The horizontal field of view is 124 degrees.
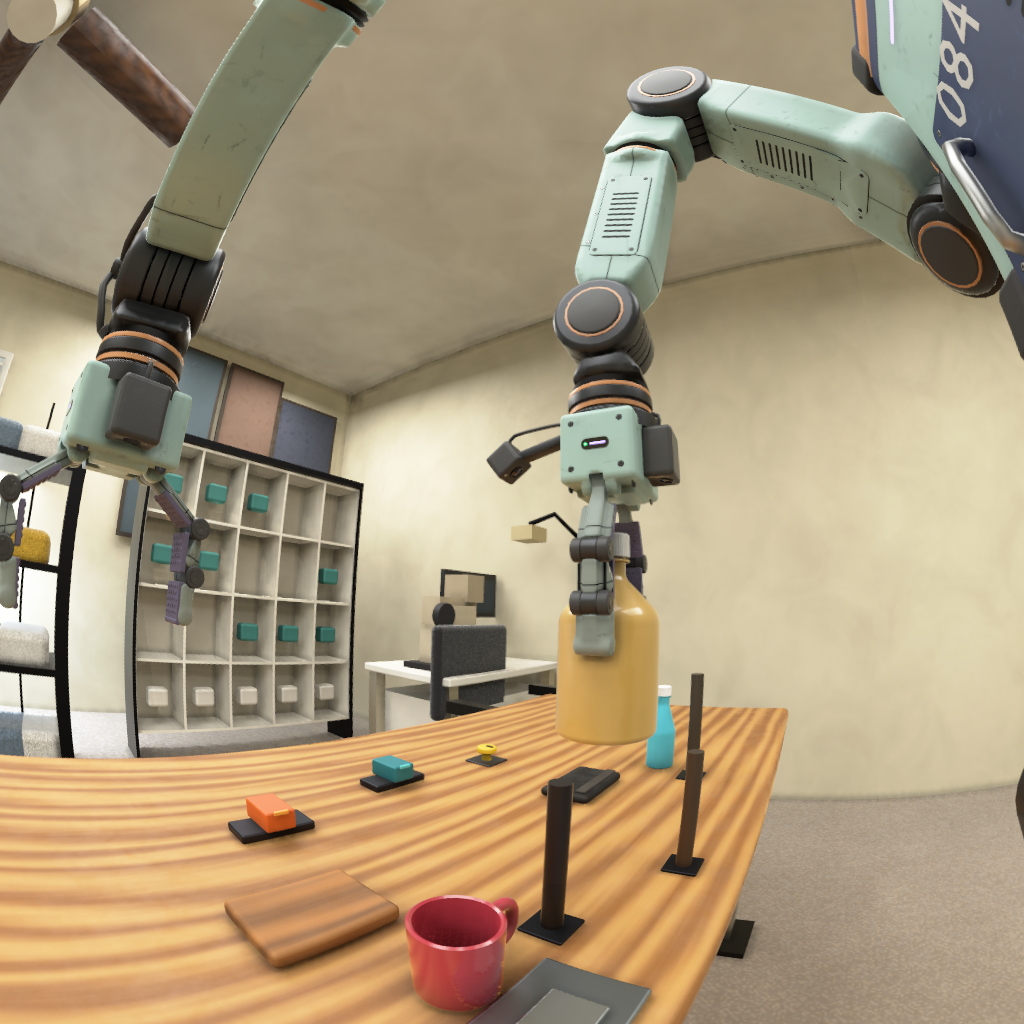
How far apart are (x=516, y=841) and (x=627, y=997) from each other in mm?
294

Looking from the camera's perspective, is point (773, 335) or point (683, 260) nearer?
point (773, 335)

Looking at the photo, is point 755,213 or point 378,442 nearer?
point 755,213

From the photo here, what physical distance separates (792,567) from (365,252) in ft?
9.934

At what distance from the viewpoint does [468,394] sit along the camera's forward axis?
3625 mm

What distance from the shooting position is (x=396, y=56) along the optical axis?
1.260m

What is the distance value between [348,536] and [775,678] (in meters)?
2.912

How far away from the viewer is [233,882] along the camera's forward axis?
0.296 metres

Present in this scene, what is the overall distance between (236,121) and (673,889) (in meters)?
0.685

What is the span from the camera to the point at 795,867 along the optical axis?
1202 mm

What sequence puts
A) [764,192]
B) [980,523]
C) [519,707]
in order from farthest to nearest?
[764,192], [980,523], [519,707]

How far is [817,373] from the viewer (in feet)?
7.053

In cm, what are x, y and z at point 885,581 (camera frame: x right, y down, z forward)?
(182.0, 33.9, 179.9)

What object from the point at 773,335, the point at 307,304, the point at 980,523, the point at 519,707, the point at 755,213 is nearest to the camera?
the point at 519,707

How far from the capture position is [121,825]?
0.317 m

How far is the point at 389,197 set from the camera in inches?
83.03

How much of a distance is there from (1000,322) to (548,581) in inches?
127.46

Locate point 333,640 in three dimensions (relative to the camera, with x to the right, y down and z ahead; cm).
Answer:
(-125.1, 90.0, 308.6)

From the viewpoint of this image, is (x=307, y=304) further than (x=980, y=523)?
Yes

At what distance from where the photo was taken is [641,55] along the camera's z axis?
1230 millimetres

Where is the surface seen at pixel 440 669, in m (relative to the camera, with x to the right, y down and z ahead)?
(-0.307, 0.676, 1.948)

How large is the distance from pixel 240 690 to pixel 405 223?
116.13 inches

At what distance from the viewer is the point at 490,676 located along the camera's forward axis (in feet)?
7.065
